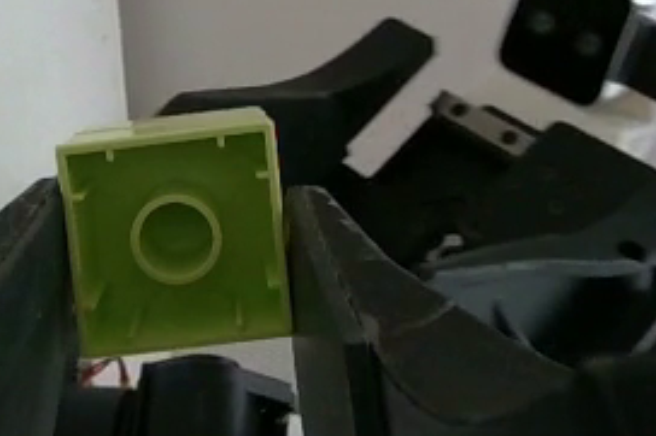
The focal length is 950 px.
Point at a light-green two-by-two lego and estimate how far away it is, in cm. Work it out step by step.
Location: (174, 244)
Opposite edges: (162, 119), (191, 349)
Span in the image = √((191 − 162)² + (349 − 119)²) = 232 px
Physical span ≈ 3.4 cm
Depth = focal length × physical span ÷ span in the image = 950 × 3.4 ÷ 232 = 13.9 cm
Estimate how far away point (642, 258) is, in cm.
23.7
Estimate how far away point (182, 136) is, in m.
0.135
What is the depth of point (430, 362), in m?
0.078
